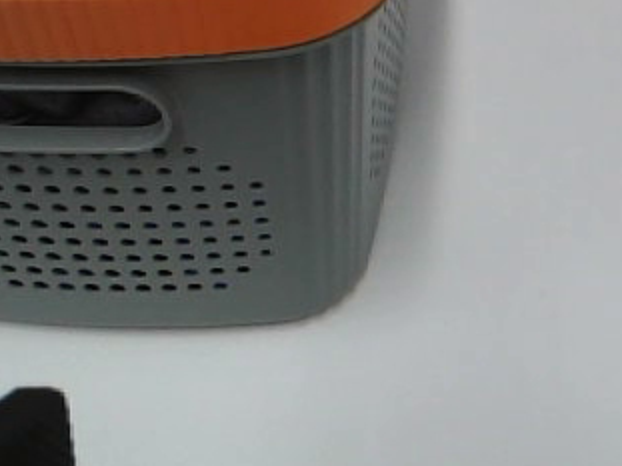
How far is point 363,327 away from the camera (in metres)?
0.438

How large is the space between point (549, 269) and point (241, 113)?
0.191 meters

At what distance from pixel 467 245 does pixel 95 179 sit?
0.609 ft

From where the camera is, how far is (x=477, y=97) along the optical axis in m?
0.529

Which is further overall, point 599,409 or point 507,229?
point 507,229

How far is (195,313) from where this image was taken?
427 mm

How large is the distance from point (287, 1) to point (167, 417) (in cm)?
20.0

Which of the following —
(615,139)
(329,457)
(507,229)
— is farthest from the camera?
(615,139)

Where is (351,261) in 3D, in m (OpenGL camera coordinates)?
(0.017, -0.012, -0.427)

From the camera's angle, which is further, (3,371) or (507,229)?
(507,229)

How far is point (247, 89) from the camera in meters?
0.318

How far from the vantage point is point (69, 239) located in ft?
1.282

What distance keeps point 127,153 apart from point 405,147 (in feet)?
0.672

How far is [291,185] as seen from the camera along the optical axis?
1.182ft

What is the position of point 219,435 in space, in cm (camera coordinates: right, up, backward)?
(-3.7, -8.2, -41.0)

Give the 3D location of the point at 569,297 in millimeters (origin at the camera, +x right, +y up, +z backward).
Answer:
(117, -29, -441)

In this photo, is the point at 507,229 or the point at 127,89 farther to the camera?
the point at 507,229

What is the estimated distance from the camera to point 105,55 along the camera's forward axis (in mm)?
297

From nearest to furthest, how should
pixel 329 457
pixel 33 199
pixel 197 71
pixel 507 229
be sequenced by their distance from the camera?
pixel 197 71 → pixel 33 199 → pixel 329 457 → pixel 507 229

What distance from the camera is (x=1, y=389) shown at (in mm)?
431

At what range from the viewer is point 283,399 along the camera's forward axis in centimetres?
41.8

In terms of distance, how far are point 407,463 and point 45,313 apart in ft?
0.543

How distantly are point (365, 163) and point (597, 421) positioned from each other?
5.63 inches
